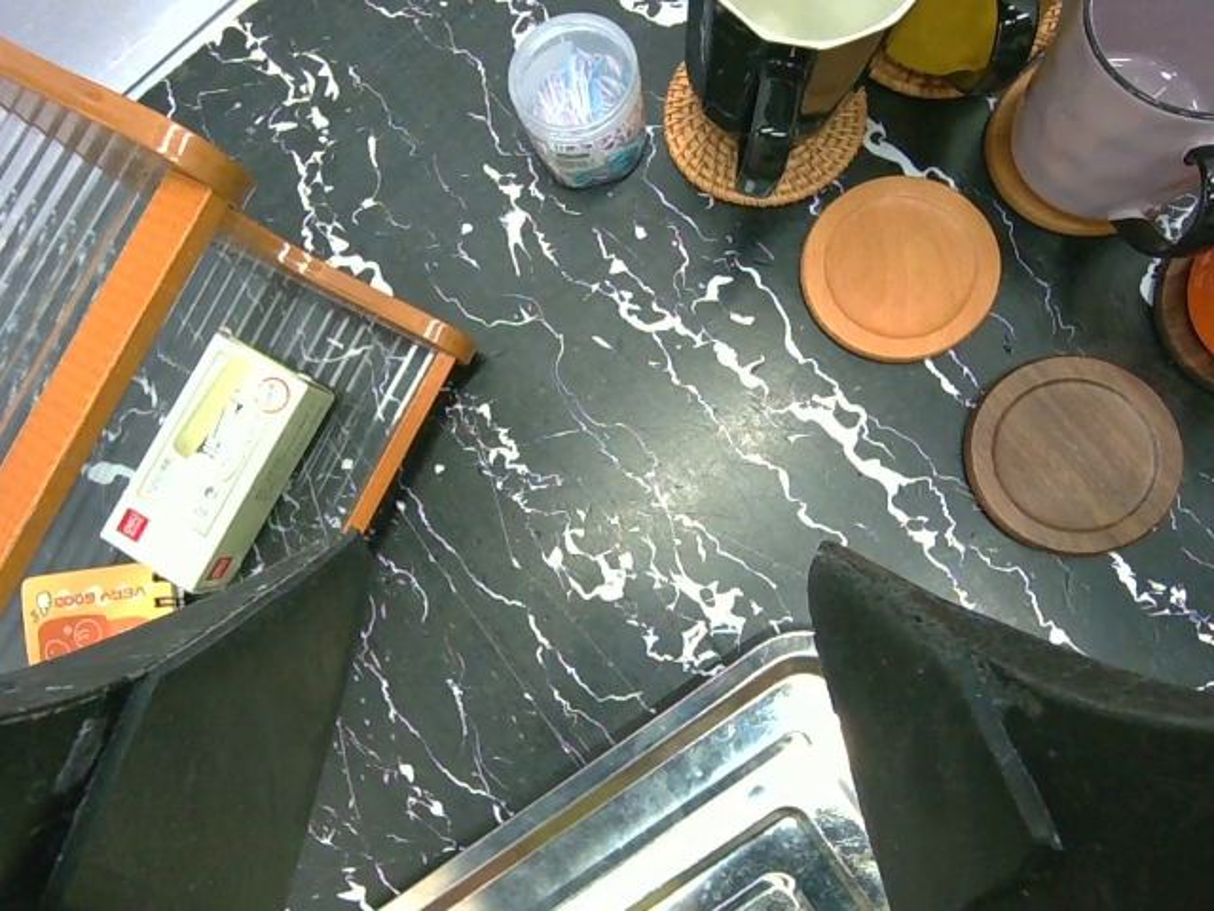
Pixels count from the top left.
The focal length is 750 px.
Judging from the image, the small box seen at (196, 503) is about 11.0 cm long.
The small box seen at (196, 503) measures 6.0 cm across.
The small box seen at (196, 503) appears at a camera distance of 34.1 cm.
The mauve cup lies at roughly 27.3 cm from the camera.
The real-world distance between the small box seen at (196, 503) and the mauve cup seen at (1114, 122) is approximately 41.0 cm.
